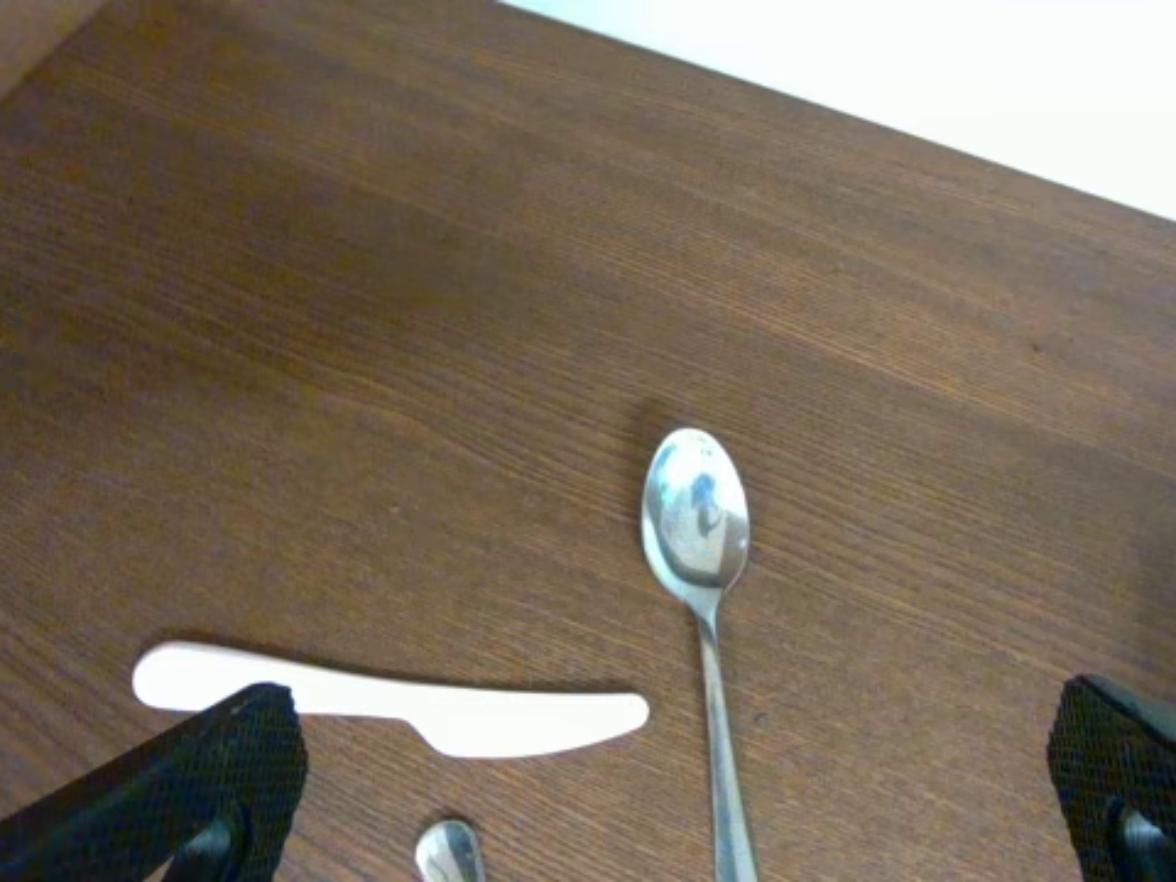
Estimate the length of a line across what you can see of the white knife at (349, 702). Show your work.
Real size ≈ 17.3 cm
Edge pixels: (132, 677), (624, 734)
Apparent size = √((624 - 132)² + (734 - 677)²) = 495 px
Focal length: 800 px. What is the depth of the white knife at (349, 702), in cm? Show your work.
Distance = focal length × real size / apparent size = 800 × 17.3 / 495 = 28.0 cm
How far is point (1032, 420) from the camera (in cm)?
34.3
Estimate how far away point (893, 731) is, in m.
0.284
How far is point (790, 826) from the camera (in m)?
0.269
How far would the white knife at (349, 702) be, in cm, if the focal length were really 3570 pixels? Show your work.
Distance = focal length × real size / apparent size = 3570 × 17.3 / 495 = 124.8 cm
